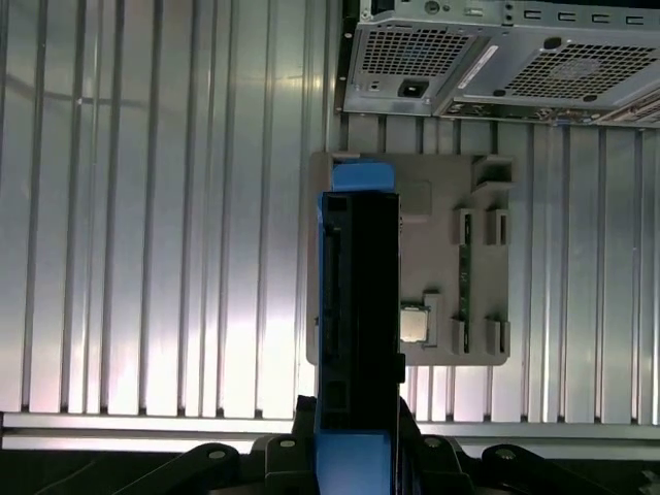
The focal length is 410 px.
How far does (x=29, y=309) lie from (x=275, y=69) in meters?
0.356

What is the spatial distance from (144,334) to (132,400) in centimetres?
7.0

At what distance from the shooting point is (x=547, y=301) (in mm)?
429

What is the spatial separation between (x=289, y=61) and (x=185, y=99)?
4.55 inches

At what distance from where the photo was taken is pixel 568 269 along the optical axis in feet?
1.410

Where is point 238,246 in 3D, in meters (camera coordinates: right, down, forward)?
(-0.094, -0.005, 0.421)

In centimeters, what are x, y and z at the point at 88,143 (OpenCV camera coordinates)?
(-25.1, -11.2, 41.8)

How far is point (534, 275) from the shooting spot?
428 millimetres

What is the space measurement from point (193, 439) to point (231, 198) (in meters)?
0.254

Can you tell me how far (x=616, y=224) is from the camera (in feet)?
1.415

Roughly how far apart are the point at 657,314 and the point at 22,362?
669 millimetres

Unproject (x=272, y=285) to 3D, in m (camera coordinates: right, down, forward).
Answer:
(-0.059, 0.034, 0.421)

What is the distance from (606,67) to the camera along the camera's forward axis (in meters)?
0.305

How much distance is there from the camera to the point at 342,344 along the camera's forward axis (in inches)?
4.86

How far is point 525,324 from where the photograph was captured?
428mm

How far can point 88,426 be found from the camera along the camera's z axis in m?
0.416

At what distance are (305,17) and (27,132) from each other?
0.313m

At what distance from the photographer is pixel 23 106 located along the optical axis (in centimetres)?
41.7

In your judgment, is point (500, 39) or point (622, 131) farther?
point (622, 131)

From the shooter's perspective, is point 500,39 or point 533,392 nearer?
point 500,39

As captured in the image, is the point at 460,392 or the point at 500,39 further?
the point at 460,392
